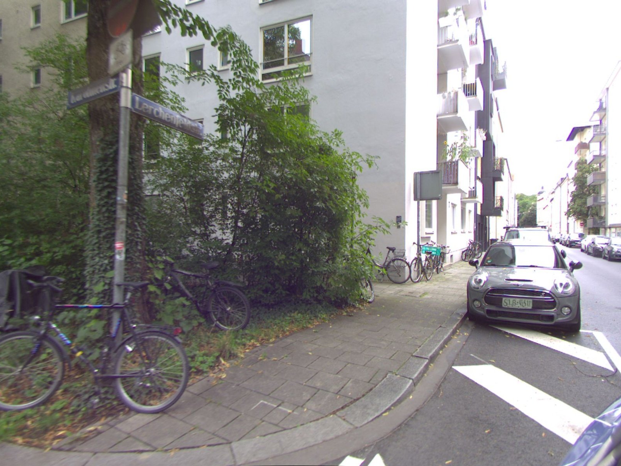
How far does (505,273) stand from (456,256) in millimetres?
12997

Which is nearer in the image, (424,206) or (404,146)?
(404,146)

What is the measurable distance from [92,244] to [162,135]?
5.42m

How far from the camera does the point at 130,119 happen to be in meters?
4.18

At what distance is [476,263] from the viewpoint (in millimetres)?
7974

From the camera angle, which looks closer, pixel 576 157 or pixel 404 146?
pixel 404 146

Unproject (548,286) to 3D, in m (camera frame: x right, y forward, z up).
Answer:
(3.72, 6.17, -0.81)

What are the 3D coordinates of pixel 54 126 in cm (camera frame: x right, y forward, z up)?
(-403, 592, 161)

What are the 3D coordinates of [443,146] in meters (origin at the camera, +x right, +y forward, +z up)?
(5.86, 17.21, 3.69)

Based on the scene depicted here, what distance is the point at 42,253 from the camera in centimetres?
591

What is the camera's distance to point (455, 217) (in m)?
20.0

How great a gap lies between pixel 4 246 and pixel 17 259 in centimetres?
61

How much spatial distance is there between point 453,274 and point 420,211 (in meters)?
2.89

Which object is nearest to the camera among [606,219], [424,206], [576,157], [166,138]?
[166,138]

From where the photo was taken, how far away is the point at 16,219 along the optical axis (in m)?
5.76

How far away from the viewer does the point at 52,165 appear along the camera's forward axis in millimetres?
5731

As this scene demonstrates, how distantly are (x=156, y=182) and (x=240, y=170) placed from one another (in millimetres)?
1529

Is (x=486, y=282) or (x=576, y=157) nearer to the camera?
(x=486, y=282)

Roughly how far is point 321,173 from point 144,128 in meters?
2.77

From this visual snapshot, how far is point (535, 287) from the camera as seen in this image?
20.4 feet

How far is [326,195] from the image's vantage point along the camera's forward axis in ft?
20.9

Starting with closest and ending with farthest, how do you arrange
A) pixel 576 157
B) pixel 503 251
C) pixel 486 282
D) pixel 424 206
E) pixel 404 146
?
pixel 486 282 → pixel 503 251 → pixel 404 146 → pixel 424 206 → pixel 576 157

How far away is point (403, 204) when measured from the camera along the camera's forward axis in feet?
36.6
